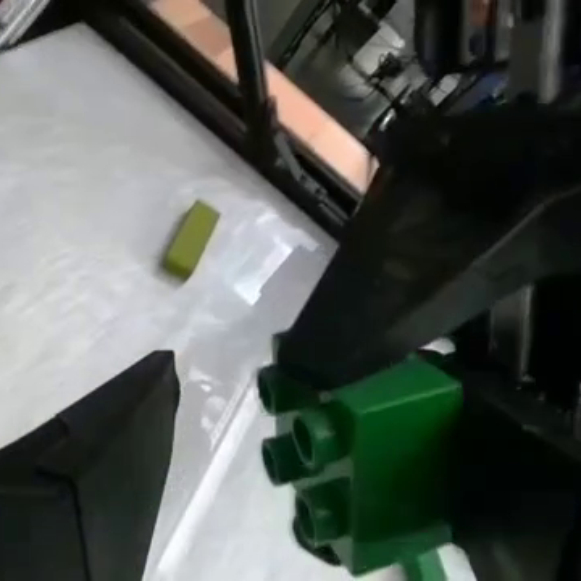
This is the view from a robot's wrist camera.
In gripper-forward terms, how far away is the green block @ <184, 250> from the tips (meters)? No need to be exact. 0.29 meters
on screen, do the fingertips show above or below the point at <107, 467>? above
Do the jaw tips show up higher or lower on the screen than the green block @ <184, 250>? lower
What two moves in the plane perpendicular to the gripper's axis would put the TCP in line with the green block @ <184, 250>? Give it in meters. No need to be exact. left 0.05 meters; down 0.06 meters
